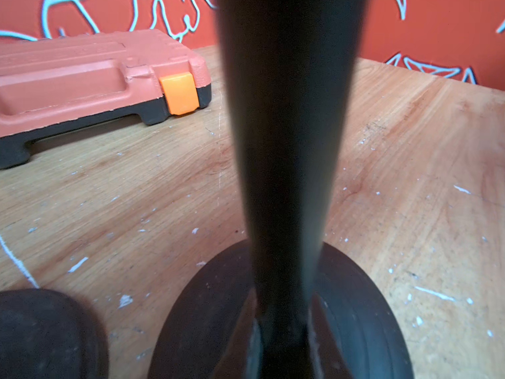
Q: Move the jaws to point at the thin black metal pole at pixel (265, 41): how far each way? [cm] No need to be exact. Leave out the unit. Positive means right and up.
A: (+0, +9)
